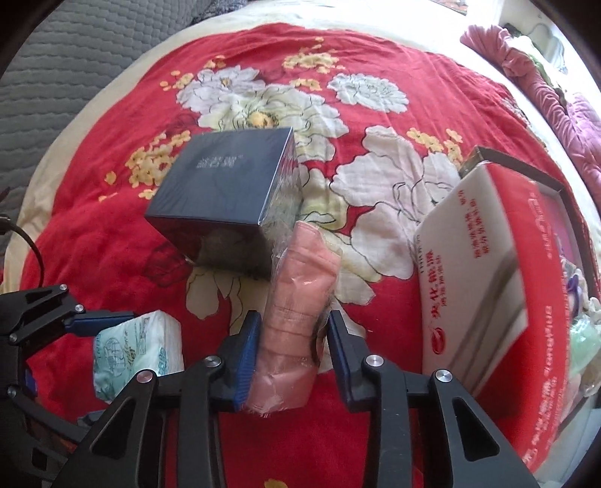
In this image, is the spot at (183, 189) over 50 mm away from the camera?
Yes

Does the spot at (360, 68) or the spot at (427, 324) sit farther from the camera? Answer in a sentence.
As for the spot at (360, 68) and the spot at (427, 324), the farther away is the spot at (360, 68).

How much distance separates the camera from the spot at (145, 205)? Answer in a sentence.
Relative to the camera, the spot at (145, 205) sits at a depth of 181 mm.

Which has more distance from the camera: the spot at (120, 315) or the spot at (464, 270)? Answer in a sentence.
Checking the spot at (464, 270) against the spot at (120, 315), the farther from the camera turns out to be the spot at (120, 315).

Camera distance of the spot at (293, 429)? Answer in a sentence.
The range from the camera to the spot at (293, 429) is 117 mm.

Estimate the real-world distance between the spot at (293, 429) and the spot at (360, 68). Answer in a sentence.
The 3D distance between the spot at (293, 429) and the spot at (360, 68) comes to 439 mm.

